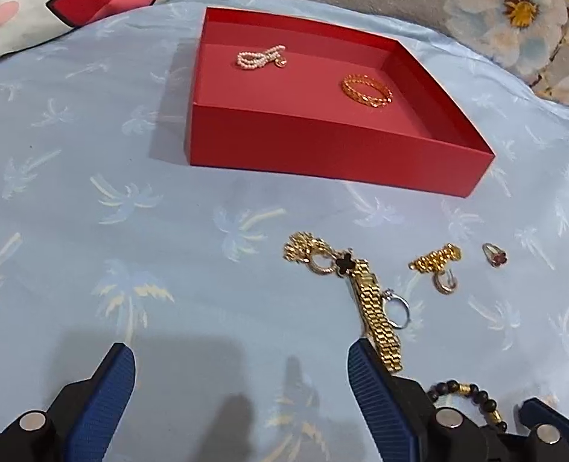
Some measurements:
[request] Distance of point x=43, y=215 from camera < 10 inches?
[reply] Yes
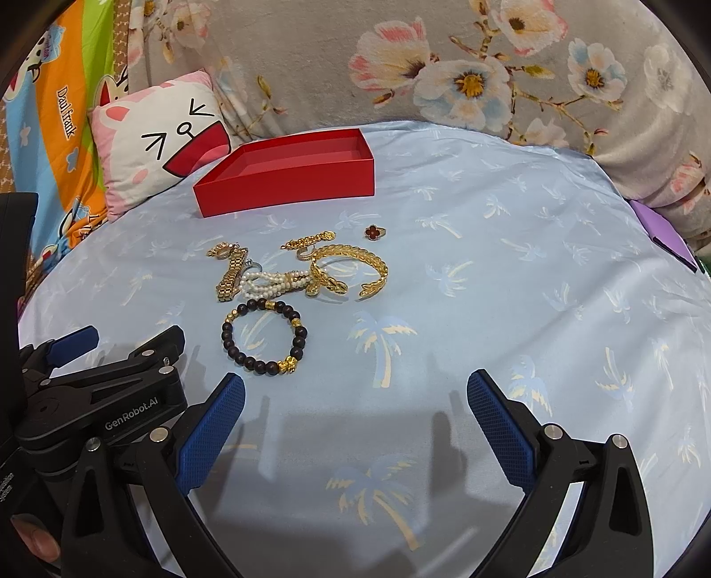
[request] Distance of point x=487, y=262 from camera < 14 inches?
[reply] Yes
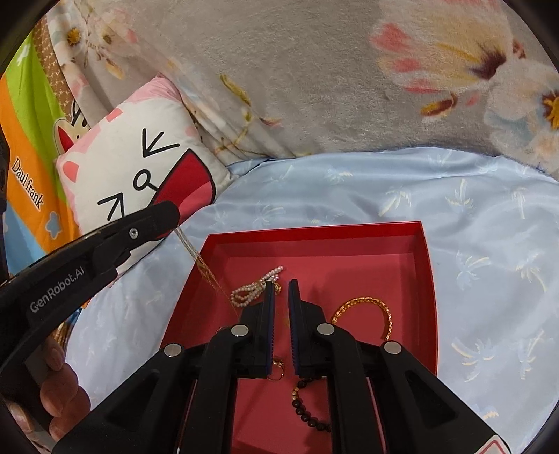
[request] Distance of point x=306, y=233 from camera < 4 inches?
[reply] No
